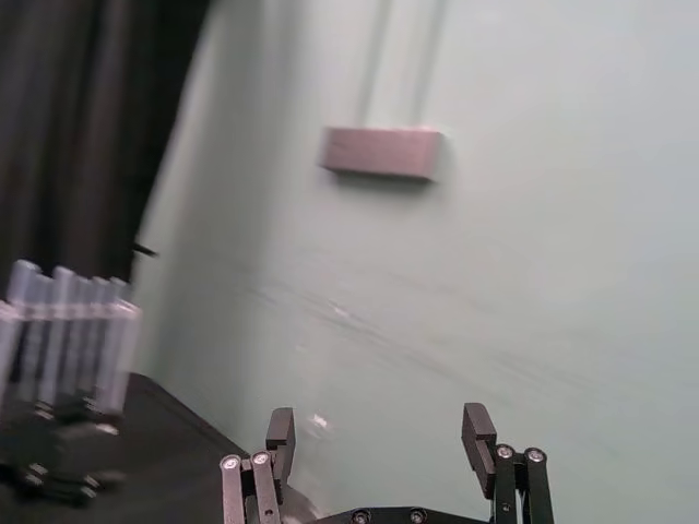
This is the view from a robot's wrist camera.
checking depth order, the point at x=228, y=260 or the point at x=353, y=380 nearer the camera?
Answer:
point at x=353, y=380
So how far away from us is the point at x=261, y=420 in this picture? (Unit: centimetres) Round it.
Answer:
125
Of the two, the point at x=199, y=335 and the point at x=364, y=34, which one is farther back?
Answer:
point at x=199, y=335
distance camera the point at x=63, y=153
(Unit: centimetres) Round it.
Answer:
98
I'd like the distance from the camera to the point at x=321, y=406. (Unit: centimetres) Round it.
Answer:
107
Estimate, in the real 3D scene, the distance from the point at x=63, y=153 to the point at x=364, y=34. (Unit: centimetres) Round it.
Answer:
78
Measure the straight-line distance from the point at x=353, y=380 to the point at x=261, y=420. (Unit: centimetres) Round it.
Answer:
41
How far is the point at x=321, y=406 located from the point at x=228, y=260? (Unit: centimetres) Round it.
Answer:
64
